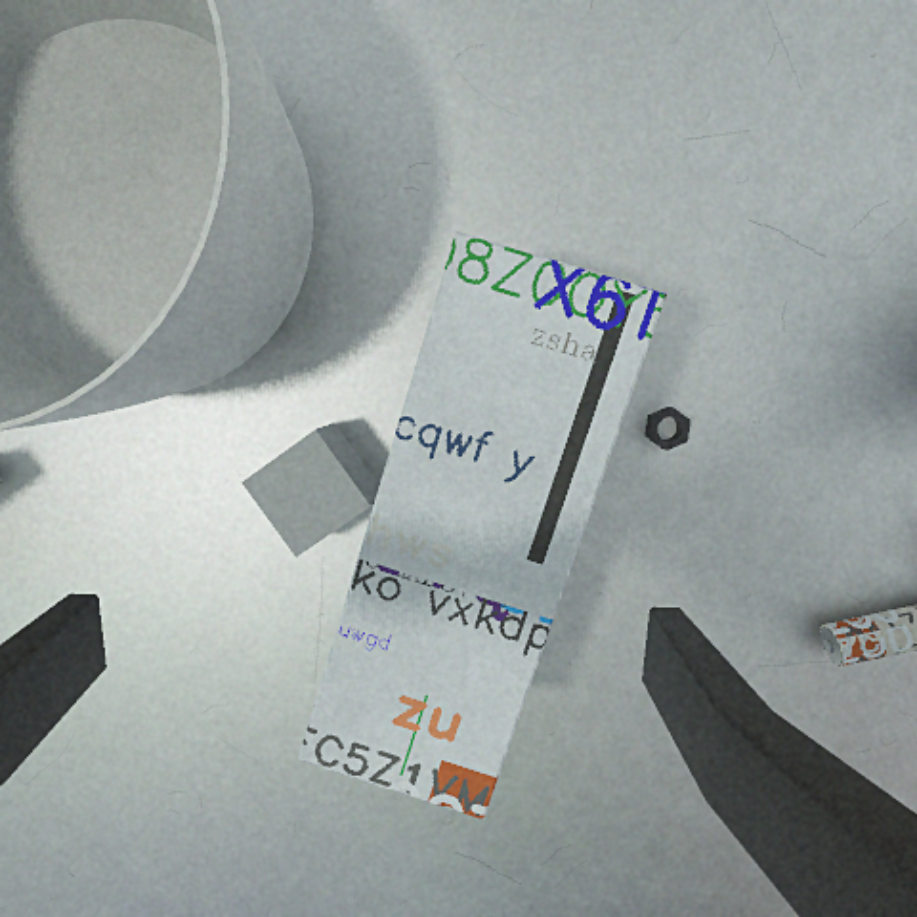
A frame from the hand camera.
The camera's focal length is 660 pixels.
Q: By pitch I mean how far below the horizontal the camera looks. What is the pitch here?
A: approx. 83 deg
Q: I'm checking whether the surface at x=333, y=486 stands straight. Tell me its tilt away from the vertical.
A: approx. 90 deg
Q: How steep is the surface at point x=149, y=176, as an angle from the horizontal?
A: approx. 0 deg
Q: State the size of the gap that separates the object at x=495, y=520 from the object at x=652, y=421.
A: approx. 1.0 inches
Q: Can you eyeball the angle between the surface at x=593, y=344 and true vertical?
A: approx. 90 deg
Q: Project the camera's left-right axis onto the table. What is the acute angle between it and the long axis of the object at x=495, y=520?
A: approx. 73 deg
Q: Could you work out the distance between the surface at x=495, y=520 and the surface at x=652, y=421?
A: approx. 3.6 inches
